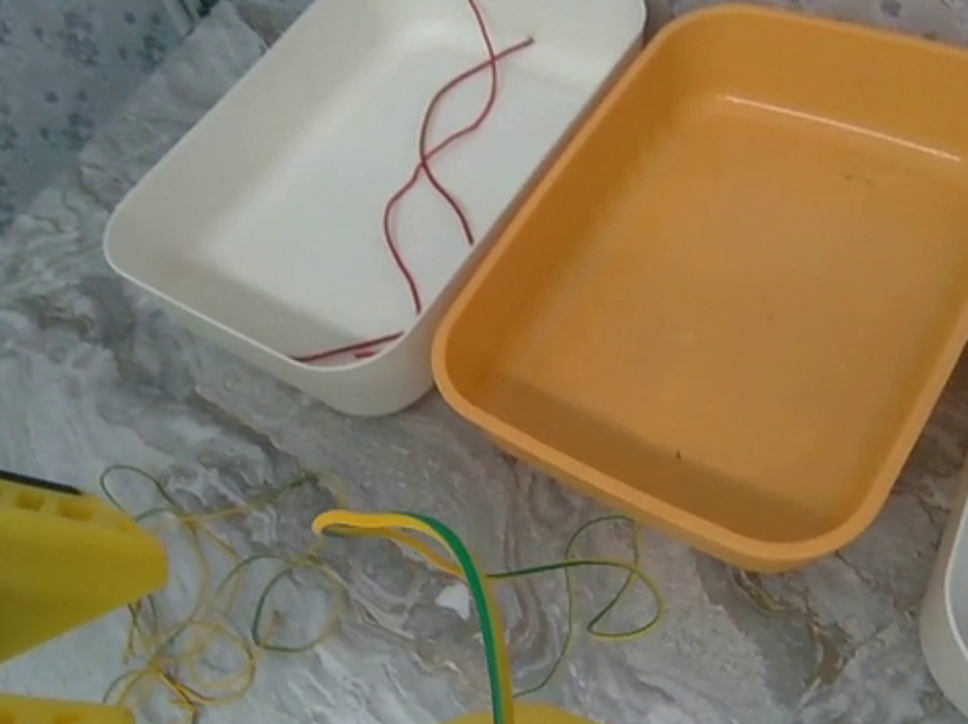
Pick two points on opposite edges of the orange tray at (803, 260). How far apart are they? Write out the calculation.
Actual span ≈ 25.3 cm
Edge pixels: (558, 157), (959, 357)
Apparent span = √((959 - 558)² + (357 - 157)²) = 448 px
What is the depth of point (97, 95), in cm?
77.5
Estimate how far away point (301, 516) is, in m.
0.50
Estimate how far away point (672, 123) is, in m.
0.56
